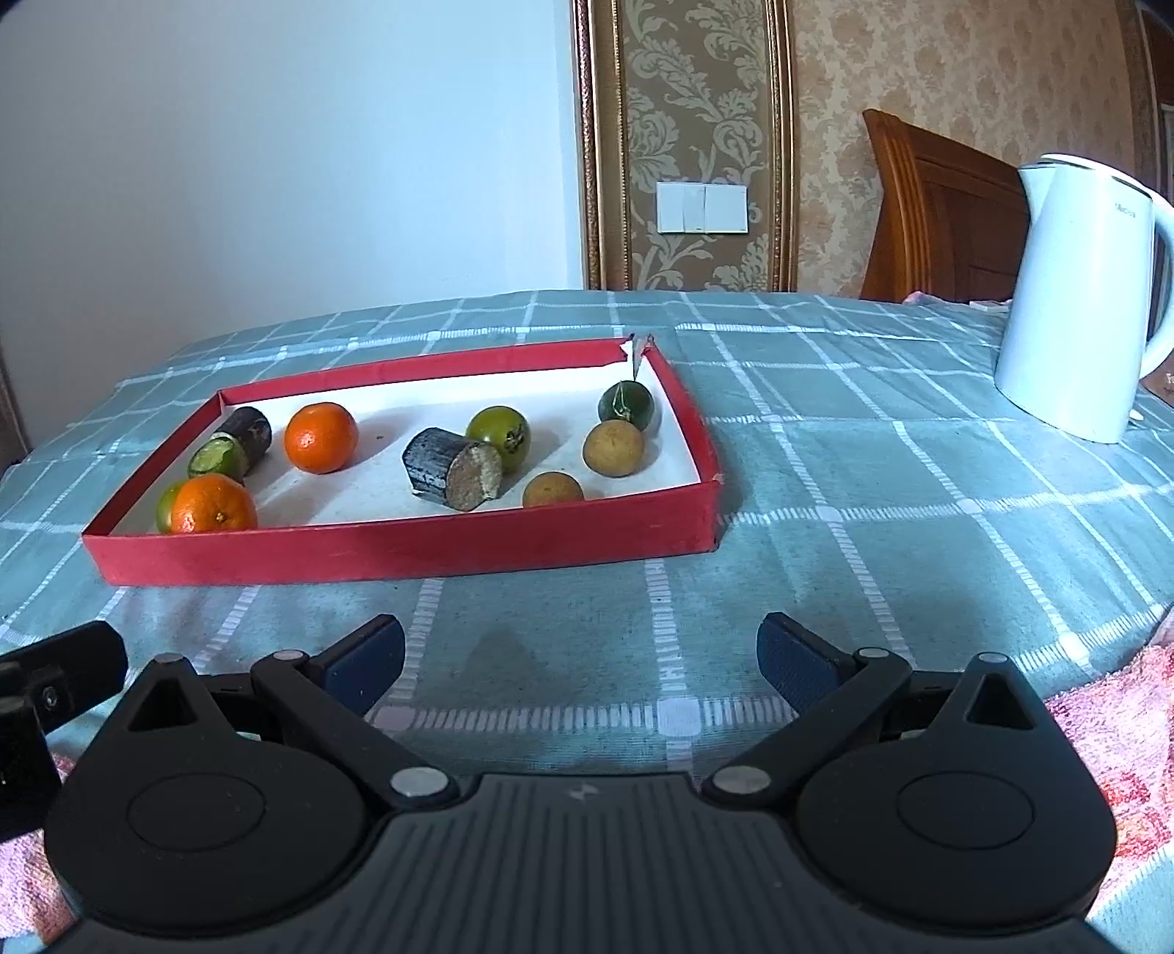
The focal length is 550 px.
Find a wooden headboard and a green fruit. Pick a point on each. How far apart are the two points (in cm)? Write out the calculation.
Wooden headboard: pixel (952, 230), depth ≈ 90.3 cm
Green fruit: pixel (499, 425), depth ≈ 27.1 cm
Gap in the image plane ≈ 100.4 cm
Depth gap = 90.3 - 27.1 = 63.2 cm
Total distance = √(gap in the image plane² + depth gap²) = √(100.4² + 63.2²) = 118.6 cm
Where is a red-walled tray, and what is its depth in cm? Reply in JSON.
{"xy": [670, 521], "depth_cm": 21.4}
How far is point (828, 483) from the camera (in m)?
0.269
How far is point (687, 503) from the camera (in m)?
0.210
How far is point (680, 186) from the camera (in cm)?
80.8
